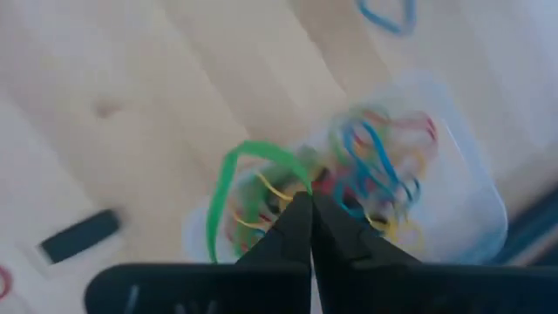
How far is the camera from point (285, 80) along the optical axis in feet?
0.827

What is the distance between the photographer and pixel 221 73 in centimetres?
24.4

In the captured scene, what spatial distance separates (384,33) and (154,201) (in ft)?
0.836

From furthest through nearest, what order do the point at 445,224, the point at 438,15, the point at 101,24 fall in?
the point at 445,224 > the point at 438,15 > the point at 101,24

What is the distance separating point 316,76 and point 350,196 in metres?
0.116

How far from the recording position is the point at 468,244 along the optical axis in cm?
29.4

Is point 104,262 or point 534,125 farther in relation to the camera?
point 534,125

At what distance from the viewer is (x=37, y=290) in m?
0.240

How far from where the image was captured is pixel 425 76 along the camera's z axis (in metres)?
0.270

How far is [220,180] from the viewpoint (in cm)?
25.2

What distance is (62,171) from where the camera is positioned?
0.234 metres

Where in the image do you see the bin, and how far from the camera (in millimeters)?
[475, 174], 287 millimeters

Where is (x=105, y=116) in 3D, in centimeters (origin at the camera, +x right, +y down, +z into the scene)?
(-14.4, -3.3, 23.4)

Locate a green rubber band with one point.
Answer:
(228, 178)

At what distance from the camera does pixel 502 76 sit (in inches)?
11.05

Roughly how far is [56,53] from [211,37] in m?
0.123

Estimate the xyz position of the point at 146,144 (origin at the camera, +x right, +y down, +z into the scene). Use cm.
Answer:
(-11.3, -1.0, 24.1)

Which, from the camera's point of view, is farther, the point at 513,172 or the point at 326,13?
the point at 513,172

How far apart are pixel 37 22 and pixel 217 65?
14.2 cm
